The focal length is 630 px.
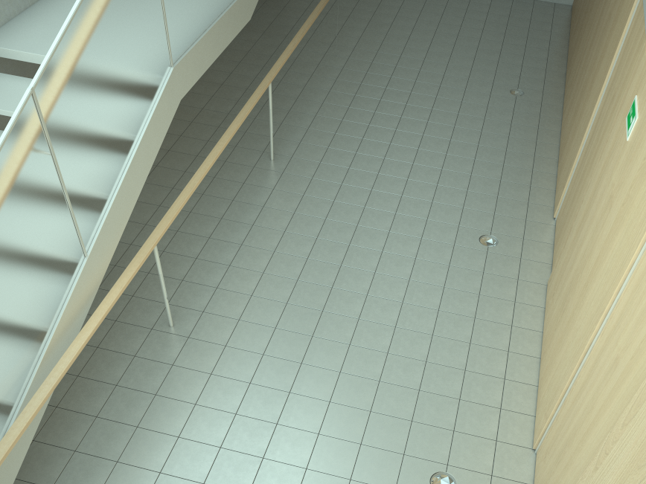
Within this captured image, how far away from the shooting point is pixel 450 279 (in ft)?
19.6

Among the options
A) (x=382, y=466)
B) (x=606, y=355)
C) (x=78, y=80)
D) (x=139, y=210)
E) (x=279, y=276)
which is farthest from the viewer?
(x=139, y=210)

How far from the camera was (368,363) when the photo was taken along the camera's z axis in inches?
200

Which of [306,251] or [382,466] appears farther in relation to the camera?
[306,251]

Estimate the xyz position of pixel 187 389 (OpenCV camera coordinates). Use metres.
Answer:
(-1.05, 1.10, 4.78)

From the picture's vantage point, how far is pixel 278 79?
29.3ft

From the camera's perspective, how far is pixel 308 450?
435cm

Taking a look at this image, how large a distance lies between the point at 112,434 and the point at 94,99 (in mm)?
2157

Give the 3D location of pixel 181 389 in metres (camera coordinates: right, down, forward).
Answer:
(-1.10, 1.10, 4.79)

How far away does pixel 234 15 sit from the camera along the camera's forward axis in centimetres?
610

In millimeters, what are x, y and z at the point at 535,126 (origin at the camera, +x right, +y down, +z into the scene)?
(2550, -1310, 8291)

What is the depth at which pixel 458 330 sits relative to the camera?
542cm

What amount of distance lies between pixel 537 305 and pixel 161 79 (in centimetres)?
352

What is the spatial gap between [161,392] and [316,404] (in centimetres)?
119

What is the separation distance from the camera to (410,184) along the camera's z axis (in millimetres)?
7190

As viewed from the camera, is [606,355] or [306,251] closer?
[606,355]

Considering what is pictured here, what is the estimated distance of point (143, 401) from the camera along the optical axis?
4676mm

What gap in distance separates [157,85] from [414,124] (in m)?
3.97

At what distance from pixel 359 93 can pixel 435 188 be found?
215cm

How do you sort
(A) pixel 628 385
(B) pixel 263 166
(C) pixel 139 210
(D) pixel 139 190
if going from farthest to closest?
(B) pixel 263 166, (C) pixel 139 210, (D) pixel 139 190, (A) pixel 628 385

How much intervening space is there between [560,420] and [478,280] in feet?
7.03

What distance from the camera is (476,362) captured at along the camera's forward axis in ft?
16.8

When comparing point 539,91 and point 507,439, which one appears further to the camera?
point 539,91
